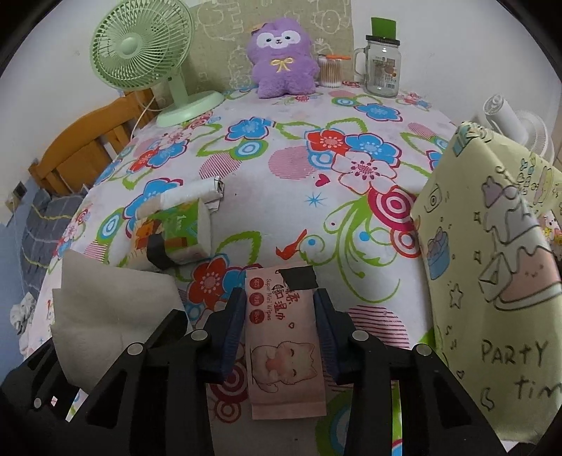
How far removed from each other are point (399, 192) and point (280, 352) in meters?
0.173

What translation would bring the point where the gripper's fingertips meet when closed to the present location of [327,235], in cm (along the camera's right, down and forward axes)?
(3.5, -4.0, 3.4)

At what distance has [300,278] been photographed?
12.6 centimetres

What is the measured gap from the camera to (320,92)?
1.213 ft

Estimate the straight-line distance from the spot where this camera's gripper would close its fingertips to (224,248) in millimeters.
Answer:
67

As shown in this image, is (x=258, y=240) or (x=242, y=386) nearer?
(x=242, y=386)

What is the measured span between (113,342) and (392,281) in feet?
0.567

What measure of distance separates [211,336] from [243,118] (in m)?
0.345

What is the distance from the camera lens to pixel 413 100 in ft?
1.115

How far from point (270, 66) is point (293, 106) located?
11.4 centimetres

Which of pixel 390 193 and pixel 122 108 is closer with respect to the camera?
pixel 390 193

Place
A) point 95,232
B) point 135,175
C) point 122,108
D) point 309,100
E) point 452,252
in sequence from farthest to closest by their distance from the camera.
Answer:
point 122,108 → point 309,100 → point 135,175 → point 95,232 → point 452,252

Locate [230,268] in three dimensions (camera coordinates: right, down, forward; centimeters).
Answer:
(-3.6, 2.0, 15.7)

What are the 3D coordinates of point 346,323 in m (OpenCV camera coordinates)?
(0.029, 0.037, 0.088)

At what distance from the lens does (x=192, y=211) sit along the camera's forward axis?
16.3cm

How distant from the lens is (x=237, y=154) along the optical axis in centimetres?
24.8

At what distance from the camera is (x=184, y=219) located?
0.159 m

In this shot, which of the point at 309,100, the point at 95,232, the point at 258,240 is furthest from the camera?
the point at 309,100

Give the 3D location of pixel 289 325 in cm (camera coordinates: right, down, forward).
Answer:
(0.5, 4.6, 11.0)

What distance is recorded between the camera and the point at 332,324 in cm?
8.6

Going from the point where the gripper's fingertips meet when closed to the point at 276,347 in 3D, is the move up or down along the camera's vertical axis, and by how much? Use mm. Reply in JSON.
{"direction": "down", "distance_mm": 20}

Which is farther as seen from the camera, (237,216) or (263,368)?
(237,216)

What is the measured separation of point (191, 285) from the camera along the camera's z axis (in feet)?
0.501

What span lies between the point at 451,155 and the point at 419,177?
12.0 cm

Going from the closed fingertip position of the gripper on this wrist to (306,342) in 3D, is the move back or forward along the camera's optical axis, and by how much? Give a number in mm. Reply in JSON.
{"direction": "back", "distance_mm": 26}

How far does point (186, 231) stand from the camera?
15.1cm

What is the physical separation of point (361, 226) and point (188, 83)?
1.950ft
